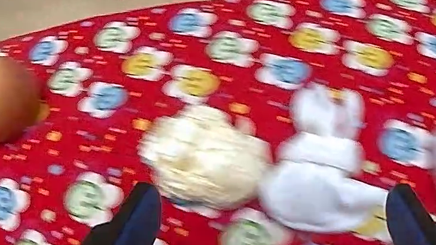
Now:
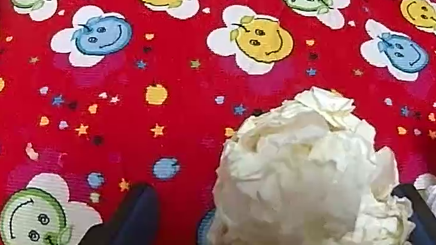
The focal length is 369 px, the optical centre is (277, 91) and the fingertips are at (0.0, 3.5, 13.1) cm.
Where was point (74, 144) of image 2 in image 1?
[101, 156]
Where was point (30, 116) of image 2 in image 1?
[75, 147]
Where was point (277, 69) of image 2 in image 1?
[205, 98]
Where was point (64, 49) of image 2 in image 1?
[88, 109]
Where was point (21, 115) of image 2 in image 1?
[69, 147]
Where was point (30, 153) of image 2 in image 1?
[78, 166]
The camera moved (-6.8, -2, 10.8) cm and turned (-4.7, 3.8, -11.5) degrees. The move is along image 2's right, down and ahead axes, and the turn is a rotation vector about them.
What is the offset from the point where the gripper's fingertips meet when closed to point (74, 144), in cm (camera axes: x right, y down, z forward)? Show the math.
Match in image 1: (101, 156)
Lens distortion: significant, but it mostly cancels in the depth
With the camera's turn undone = (101, 156) rotated by (4.7, -3.8, 11.5) degrees = (65, 87)
Parallax in y = 87 - 144 = -57 px
Pixels from centre = 87 - 91 = -4 px
Depth = (focal length × move down - pixels from centre × move ahead) / parallax = (369 × (-2) - (-4) × 10.8) / (-57) = (-738 - (-43.2)) / (-57) = -694.8 / (-57) = 12.2 cm
Right of the camera ≈ -7.6 cm
Down from the camera ≈ 2.0 cm
Offset = (right, down, depth) - fingertips = (-7.6, 2.0, 12.2) - (0.0, 3.5, 13.1) = (-7.6, -1.5, -0.9) cm
Would the fingertips close on that exact spot? no
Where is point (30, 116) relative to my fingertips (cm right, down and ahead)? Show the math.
Match in image 1: (75, 147)
Lens distortion: significant, but it mostly cancels in the depth
With the camera's turn undone = (75, 147) rotated by (4.7, -3.8, 11.5) degrees = (39, 73)
Parallax in y = 73 - 116 = -43 px
Pixels from centre = 73 - 91 = -18 px
Depth = (focal length × move down - pixels from centre × move ahead) / parallax = (369 × (-2) - (-18) × 10.8) / (-43) = (-738 - (-194.4)) / (-43) = -543.6 / (-43) = 12.6 cm
Right of the camera ≈ -10.1 cm
Down from the camera ≈ 1.0 cm
Offset = (right, down, depth) - fingertips = (-10.1, 1.0, 12.6) - (0.0, 3.5, 13.1) = (-10.1, -2.5, -0.5) cm
Would the fingertips close on that exact spot? no
